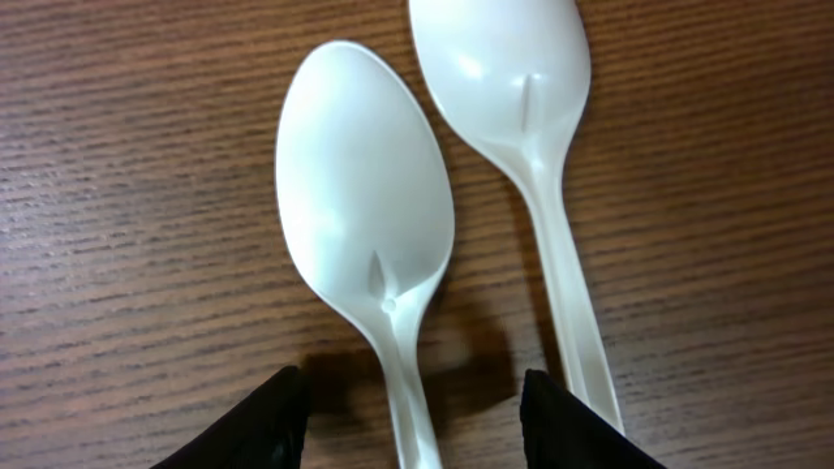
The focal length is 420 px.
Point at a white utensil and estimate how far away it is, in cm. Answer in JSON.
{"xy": [366, 209], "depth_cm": 9.3}
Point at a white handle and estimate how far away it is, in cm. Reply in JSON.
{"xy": [583, 360], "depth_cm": 10.3}
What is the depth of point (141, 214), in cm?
9.2
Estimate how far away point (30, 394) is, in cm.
9.3
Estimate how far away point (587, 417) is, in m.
0.069
